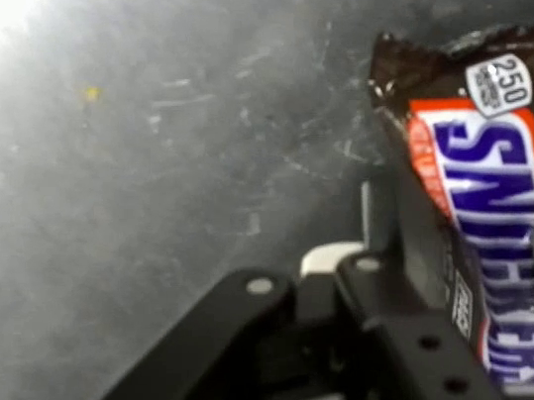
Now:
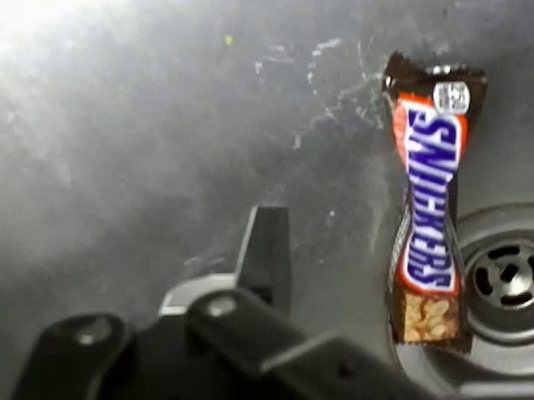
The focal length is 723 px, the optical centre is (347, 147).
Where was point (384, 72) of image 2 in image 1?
[367, 74]
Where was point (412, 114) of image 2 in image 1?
[442, 131]
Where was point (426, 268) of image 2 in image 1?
[524, 371]
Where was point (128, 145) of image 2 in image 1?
out of view
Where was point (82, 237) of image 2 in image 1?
out of view
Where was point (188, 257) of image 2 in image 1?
out of view
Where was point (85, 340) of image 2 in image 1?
on the gripper
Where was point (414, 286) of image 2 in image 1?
out of view
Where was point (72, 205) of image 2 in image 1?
out of view
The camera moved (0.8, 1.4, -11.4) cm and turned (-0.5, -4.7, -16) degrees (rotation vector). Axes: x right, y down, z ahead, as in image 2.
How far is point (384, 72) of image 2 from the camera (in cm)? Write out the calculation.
In image 1: (367, 74)
Lens distortion: small
Without the rotation = (367, 74) rotated by (0.5, 4.7, 16) degrees = (446, 84)
Disparity in x = 446 − 384 = 62 px
Pixels from centre = 446 − 347 = 99 px
Depth = (focal length × move right − pixels from centre × move ahead) ÷ disparity = (723 × 0.8 − 99 × (-11.4)) ÷ 62 = (578.4 − (-1128.6)) ÷ 62 = 1707 ÷ 62 = 27.5 cm
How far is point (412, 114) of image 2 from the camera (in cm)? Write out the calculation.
In image 1: (442, 131)
Lens distortion: small
Without the rotation = (442, 131) rotated by (0.5, 4.7, 16) degrees = (504, 160)
Disparity in x = 504 − 412 = 92 px
Pixels from centre = 504 − 347 = 157 px
Depth = (focal length × move right − pixels from centre × move ahead) ÷ disparity = (723 × 0.8 − 157 × (-11.4)) ÷ 92 = (578.4 − (-1789.8)) ÷ 92 = 2368.2 ÷ 92 = 25.7 cm
